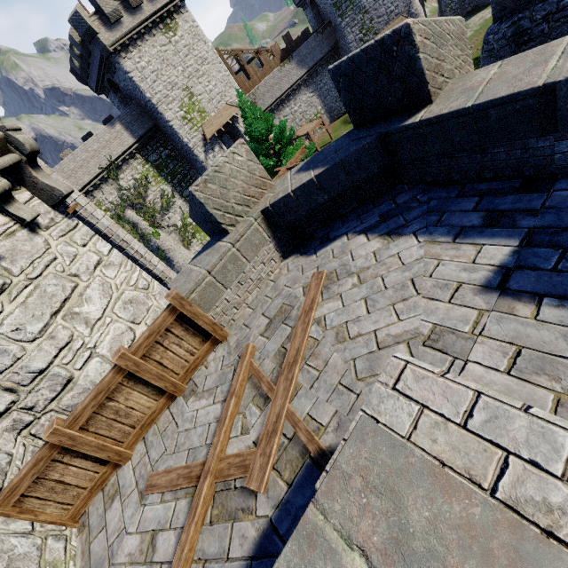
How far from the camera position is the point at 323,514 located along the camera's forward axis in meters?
1.49

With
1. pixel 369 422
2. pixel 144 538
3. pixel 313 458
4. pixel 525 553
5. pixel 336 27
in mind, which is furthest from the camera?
pixel 336 27

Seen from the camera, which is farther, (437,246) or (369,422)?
(437,246)

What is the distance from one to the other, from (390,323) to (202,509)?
285 cm

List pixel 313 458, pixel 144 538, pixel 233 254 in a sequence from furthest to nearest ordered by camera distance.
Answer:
pixel 233 254 → pixel 144 538 → pixel 313 458

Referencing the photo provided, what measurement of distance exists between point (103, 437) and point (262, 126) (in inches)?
709

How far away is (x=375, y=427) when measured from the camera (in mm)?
1609

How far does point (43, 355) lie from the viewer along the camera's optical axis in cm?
485

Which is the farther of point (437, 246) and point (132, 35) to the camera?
point (132, 35)

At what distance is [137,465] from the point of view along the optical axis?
13.7 feet

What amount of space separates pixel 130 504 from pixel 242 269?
3.64 metres

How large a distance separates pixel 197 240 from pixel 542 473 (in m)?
37.9

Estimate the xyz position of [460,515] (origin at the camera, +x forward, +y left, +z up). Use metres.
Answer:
(1.20, -0.74, -0.97)

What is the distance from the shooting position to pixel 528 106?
9.53 feet

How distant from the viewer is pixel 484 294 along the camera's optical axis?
2.83m

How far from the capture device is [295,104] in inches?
1540

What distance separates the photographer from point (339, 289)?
13.4 feet

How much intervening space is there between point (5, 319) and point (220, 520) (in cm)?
455

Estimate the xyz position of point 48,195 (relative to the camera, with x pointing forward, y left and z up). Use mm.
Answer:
(5852, 4855, 1819)

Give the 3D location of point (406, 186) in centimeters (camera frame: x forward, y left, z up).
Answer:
(473, -205, 162)

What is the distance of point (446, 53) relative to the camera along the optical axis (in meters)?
3.75

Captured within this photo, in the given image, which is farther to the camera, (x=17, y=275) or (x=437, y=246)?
(x=17, y=275)

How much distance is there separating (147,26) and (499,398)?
38.5 m
